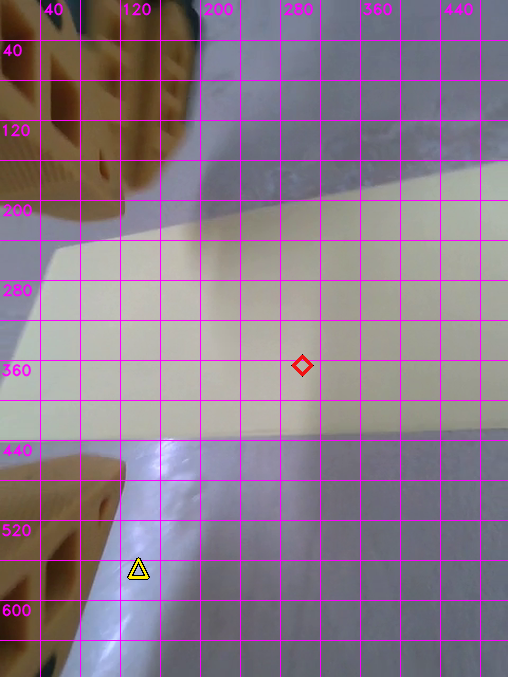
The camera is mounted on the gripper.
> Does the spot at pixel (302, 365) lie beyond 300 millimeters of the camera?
no
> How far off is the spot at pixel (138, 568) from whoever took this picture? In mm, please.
approximately 110 millimeters
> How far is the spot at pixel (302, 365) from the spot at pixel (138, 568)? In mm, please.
approximately 73 millimeters
